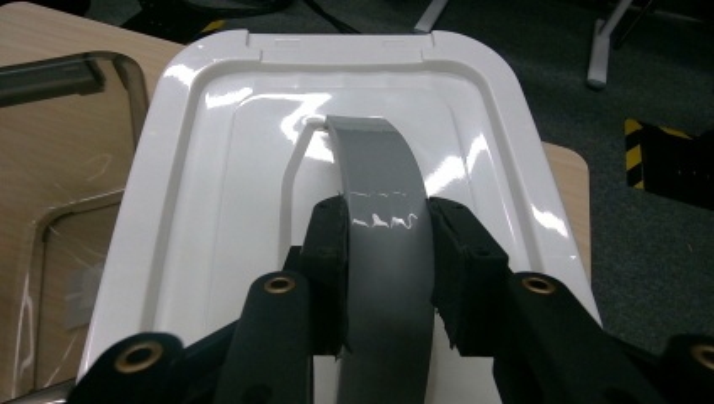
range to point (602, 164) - 126.1 cm
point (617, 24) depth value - 169.7 cm
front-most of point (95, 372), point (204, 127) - point (95, 372)
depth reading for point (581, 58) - 159.2 cm
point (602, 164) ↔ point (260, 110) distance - 141.7 cm
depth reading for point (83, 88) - 26.9 cm
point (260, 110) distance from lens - 16.7 cm
